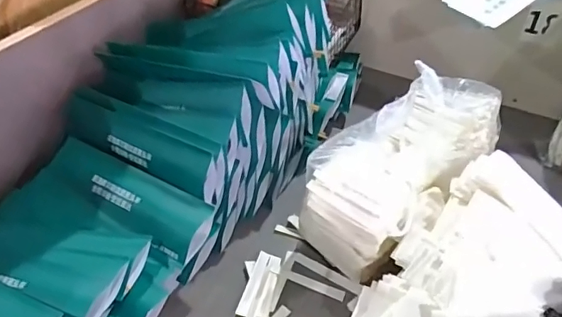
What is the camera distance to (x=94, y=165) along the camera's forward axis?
0.650 metres

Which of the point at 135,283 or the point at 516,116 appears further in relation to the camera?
the point at 516,116

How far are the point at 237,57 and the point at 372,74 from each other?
36.8 cm

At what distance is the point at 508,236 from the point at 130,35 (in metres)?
0.615

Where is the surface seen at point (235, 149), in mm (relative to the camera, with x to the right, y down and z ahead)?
(-52, -10, 586)

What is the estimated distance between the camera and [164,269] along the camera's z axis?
1.756ft

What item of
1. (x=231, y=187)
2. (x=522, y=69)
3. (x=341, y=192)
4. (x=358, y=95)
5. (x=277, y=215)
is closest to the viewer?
(x=341, y=192)

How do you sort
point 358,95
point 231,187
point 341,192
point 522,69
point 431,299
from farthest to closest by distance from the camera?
1. point 358,95
2. point 522,69
3. point 231,187
4. point 341,192
5. point 431,299

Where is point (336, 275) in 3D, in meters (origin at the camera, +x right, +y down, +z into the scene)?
(0.066, 0.139, 0.601)

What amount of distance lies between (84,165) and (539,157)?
65.1cm

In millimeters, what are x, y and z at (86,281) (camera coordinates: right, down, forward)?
(-192, 120, 498)

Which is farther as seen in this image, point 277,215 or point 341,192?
point 277,215

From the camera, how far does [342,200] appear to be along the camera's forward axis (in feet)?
1.754

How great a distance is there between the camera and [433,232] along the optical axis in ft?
1.778

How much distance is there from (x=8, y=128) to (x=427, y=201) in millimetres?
527

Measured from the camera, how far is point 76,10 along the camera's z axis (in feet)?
2.240

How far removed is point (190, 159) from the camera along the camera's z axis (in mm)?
565

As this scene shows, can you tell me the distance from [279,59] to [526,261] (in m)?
0.359

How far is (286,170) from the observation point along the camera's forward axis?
69.3cm

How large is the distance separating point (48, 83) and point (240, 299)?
38.5cm

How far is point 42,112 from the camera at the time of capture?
0.683 metres

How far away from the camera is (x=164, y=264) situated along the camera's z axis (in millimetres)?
539

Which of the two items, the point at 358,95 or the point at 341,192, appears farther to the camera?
the point at 358,95
